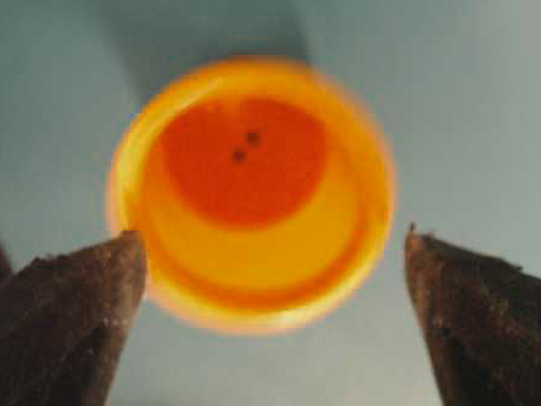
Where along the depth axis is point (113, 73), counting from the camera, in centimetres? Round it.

22 cm.

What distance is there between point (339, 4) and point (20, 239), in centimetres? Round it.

11 cm.

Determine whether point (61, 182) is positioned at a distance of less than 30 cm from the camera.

Yep.

